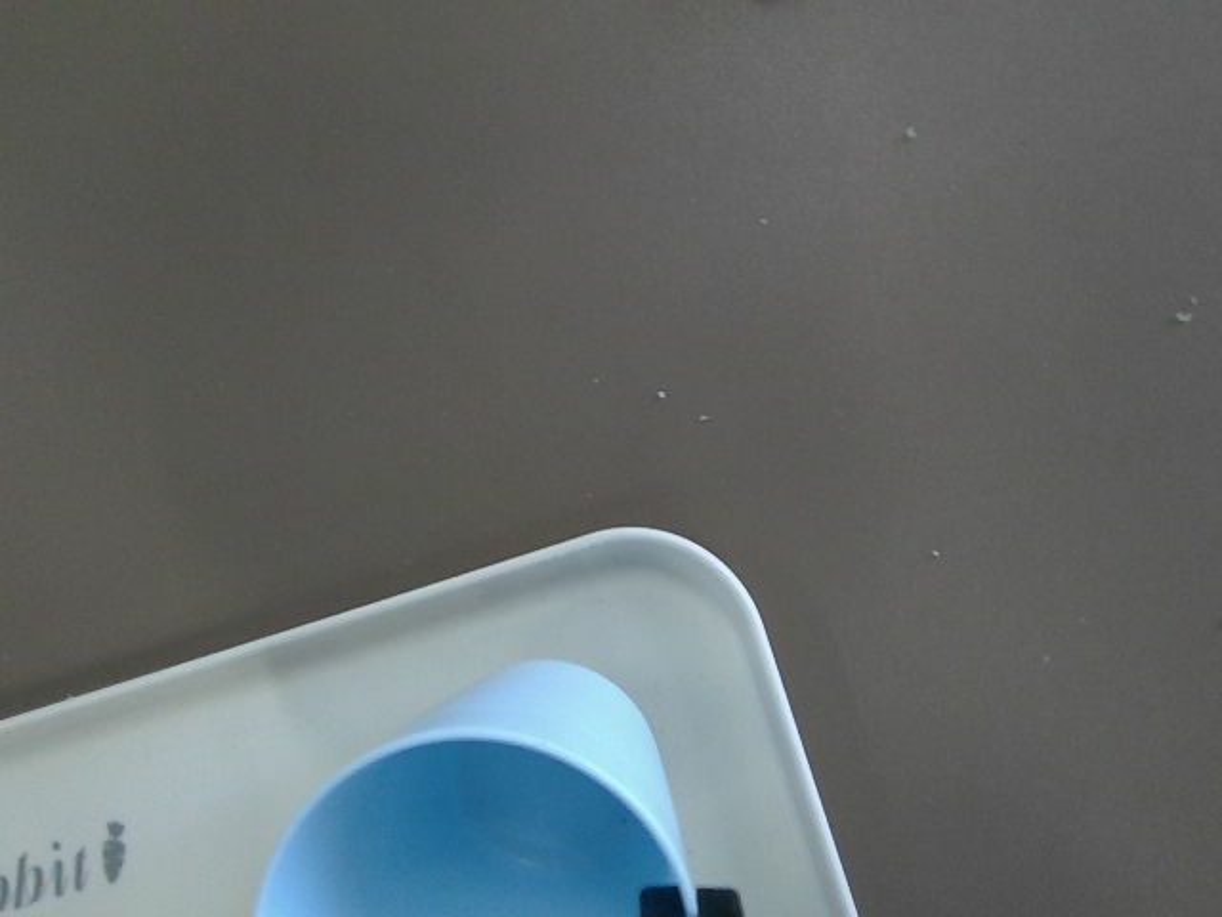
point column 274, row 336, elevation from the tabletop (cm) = 0.0
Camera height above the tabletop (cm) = 24.0
